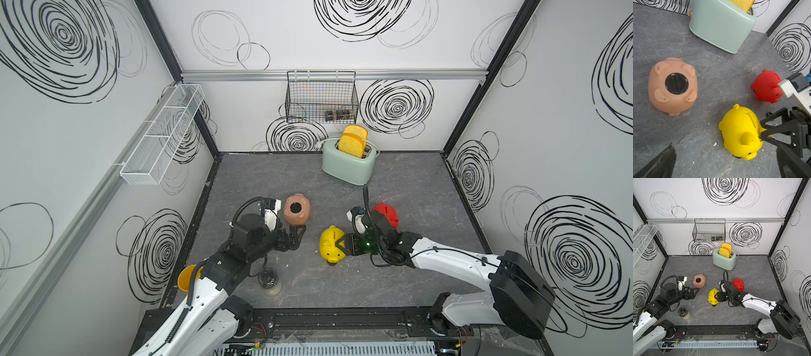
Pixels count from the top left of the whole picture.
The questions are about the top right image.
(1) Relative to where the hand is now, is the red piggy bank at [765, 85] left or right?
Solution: right
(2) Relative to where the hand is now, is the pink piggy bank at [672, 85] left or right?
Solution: left
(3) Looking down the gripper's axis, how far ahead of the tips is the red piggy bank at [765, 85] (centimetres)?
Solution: 28.4
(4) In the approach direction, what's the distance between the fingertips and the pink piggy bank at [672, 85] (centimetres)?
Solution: 13.0
